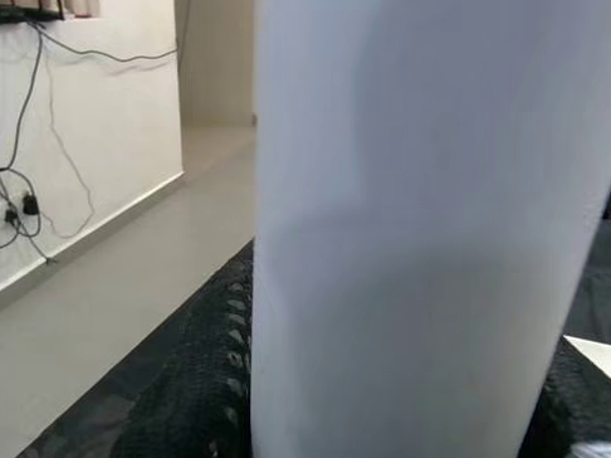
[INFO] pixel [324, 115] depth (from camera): 2.2 in
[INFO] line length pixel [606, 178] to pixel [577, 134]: 0.4 in
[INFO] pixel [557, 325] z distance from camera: 2.5 in
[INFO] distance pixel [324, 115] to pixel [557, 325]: 1.6 in
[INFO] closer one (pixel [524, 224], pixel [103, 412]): Pixel [524, 224]
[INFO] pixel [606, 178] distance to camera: 2.4 in
